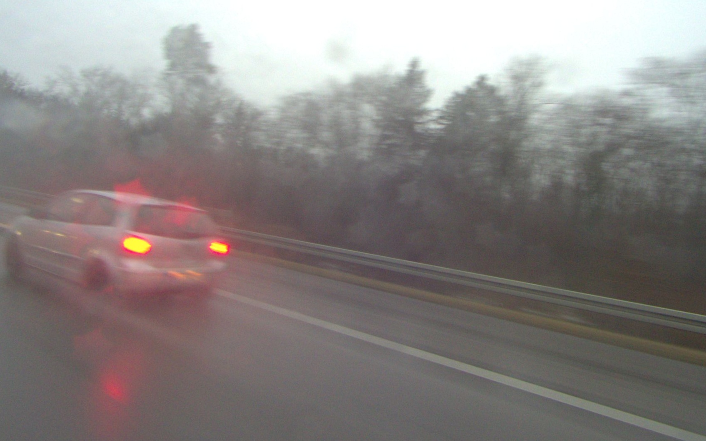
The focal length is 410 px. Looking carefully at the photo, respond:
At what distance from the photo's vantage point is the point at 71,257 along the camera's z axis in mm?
5397

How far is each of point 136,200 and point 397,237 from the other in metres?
10.8

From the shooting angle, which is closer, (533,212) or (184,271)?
(184,271)

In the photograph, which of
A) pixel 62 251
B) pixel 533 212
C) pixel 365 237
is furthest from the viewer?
pixel 533 212

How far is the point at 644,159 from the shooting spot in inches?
1283

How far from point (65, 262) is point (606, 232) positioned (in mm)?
12642

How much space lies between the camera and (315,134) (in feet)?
124

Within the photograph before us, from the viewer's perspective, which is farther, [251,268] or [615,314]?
[615,314]

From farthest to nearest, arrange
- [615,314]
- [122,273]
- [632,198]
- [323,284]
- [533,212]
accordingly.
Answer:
[632,198]
[533,212]
[323,284]
[615,314]
[122,273]

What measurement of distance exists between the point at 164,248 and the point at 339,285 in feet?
18.9

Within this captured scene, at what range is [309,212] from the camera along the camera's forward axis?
31.9m

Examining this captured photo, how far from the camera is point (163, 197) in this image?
468 cm

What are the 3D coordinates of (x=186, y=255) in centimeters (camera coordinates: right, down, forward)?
(-180, 36, 455)

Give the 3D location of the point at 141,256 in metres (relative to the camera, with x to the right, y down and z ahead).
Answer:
(-2.35, 0.39, 4.68)

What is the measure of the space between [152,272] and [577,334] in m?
7.40

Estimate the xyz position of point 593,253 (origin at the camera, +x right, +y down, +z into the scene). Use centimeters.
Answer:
(692, 93, 1161)

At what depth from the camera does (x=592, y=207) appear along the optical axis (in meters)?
42.2

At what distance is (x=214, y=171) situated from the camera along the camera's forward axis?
4.90 m

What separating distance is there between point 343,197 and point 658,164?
82.4 ft

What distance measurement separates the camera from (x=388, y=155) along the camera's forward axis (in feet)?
121

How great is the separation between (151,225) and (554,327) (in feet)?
25.4

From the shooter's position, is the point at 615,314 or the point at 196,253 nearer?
the point at 196,253

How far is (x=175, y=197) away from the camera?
4.60 metres
